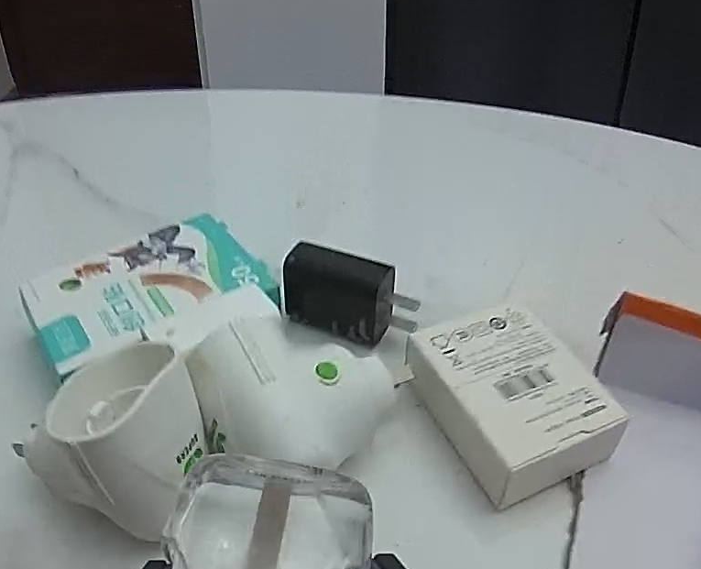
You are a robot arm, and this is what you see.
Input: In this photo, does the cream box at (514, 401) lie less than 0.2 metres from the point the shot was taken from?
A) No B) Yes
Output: A)
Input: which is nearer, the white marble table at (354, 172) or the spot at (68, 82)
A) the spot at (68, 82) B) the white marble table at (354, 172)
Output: B)
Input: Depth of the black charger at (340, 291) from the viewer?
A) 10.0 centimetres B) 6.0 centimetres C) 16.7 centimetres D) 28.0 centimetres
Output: D)
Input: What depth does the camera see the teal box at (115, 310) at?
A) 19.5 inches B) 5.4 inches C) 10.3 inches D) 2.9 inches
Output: C)
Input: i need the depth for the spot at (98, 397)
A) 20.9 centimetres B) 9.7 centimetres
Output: A)
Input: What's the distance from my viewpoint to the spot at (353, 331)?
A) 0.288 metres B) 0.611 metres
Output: A)
